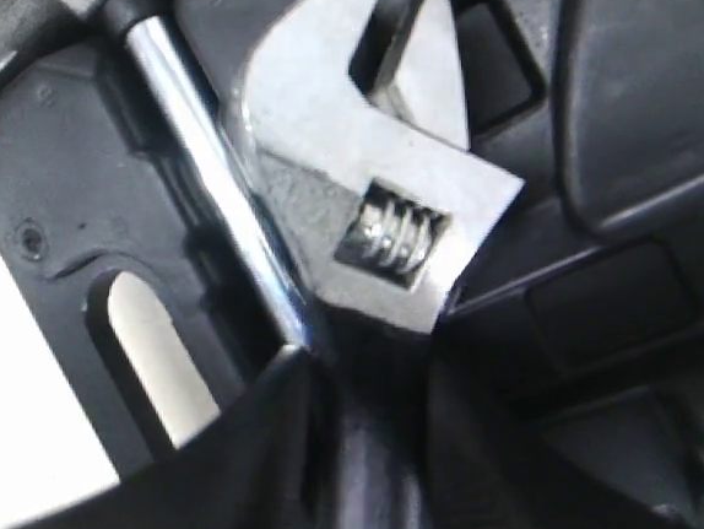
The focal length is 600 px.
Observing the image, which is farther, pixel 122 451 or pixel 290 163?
pixel 122 451

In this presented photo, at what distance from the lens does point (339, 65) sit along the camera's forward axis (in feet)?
0.336

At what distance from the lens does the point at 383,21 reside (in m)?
0.109

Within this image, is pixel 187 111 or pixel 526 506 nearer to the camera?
pixel 526 506

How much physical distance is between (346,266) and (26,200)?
0.265 feet

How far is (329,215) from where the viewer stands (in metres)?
0.103

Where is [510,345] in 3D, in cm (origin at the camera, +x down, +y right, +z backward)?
(1.6, 3.1, -11.8)

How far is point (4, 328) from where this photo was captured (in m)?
0.191

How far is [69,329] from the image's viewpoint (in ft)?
0.470

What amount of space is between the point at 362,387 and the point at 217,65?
6.8cm

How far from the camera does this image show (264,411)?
3.50 inches

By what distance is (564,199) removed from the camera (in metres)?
0.107

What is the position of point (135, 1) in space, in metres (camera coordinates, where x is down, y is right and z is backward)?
(-0.053, -0.044, -0.121)

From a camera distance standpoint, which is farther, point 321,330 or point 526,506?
point 321,330

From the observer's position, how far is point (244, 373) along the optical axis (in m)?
0.129

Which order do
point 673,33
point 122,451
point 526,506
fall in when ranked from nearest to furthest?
point 526,506 < point 673,33 < point 122,451

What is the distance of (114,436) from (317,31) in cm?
10.5

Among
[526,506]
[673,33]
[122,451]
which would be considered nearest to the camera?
[526,506]

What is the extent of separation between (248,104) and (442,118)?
33 mm

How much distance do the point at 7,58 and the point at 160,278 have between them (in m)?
0.062

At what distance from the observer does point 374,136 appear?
0.103 meters

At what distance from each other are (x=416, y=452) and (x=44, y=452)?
0.142 m

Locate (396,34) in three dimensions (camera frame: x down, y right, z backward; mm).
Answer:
(-41, 8, -107)
